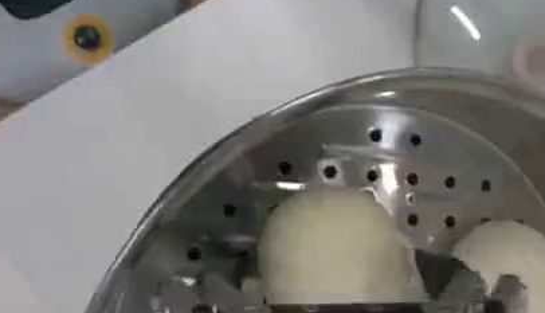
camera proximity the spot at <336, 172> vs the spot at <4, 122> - The spot at <336, 172>.
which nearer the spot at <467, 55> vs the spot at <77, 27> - The spot at <467, 55>.
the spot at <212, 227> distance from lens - 217 mm.
